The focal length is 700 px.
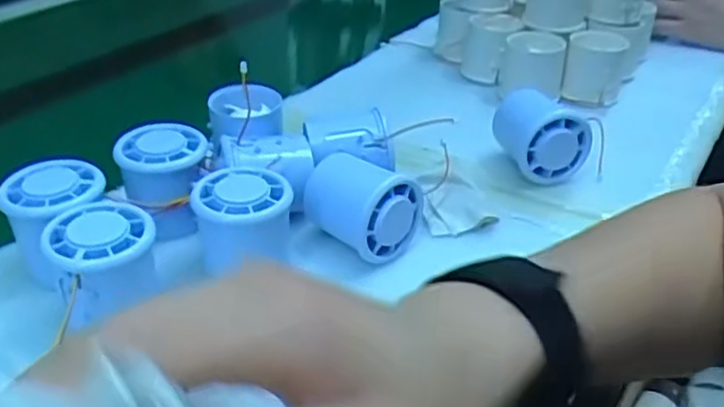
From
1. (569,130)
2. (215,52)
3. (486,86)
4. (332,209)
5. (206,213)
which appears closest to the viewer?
(206,213)

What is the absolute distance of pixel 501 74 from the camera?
0.651 m

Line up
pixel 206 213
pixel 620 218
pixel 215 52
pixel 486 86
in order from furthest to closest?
pixel 215 52, pixel 486 86, pixel 206 213, pixel 620 218

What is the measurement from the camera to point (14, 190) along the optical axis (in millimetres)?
395

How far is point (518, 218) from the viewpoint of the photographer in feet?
1.567

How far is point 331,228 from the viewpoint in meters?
0.445

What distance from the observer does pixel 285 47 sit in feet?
5.159

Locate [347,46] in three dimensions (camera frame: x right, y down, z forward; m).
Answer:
(-0.033, -0.354, 1.588)

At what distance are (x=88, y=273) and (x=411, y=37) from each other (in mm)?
482

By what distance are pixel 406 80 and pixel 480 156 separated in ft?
0.561

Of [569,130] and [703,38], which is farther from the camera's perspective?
[703,38]

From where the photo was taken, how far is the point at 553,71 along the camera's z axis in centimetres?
63.5

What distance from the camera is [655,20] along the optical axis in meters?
0.769

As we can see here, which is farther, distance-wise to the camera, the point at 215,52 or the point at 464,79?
the point at 215,52

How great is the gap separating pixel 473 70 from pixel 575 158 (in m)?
0.188

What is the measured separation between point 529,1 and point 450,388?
1.876ft

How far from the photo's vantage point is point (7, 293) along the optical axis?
40.5cm

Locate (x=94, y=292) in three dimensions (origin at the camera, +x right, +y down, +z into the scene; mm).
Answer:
(-136, 45, 358)

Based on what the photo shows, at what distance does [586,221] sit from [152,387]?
413mm

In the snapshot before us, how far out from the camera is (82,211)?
0.376m

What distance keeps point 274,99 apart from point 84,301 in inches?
8.15

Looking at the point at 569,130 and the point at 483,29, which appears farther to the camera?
the point at 483,29

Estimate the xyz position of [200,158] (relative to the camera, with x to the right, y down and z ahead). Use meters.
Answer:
(-0.101, -0.028, 0.441)
